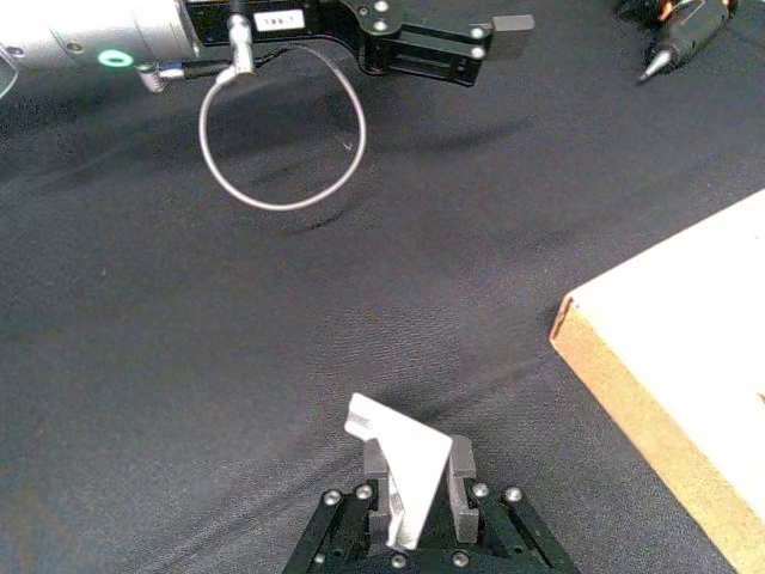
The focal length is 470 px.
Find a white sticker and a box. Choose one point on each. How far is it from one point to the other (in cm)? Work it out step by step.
White sticker: pixel (277, 20), depth ≈ 20.3 cm
Box: pixel (662, 335), depth ≈ 21.8 cm
Difference in the image plane ≈ 22.4 cm
Depth difference = 21.8 − 20.3 = 1.5 cm
Straight-line distance = √(difference in the image plane² + depth difference²) = √(22.4² + 1.5²) = 22.5 cm
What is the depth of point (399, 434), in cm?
15.6
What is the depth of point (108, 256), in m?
0.27
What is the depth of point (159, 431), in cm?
21.2
